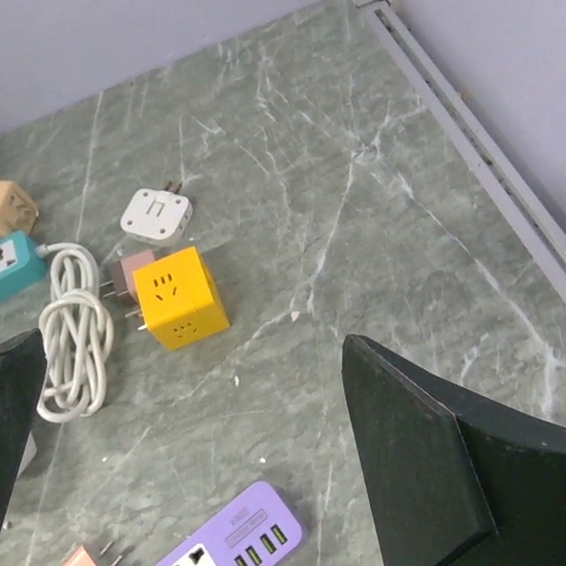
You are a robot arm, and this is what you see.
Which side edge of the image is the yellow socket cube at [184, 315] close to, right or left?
Left.

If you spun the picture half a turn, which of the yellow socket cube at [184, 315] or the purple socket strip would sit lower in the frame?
The yellow socket cube.

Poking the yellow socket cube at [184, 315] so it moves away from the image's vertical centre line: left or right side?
Right.

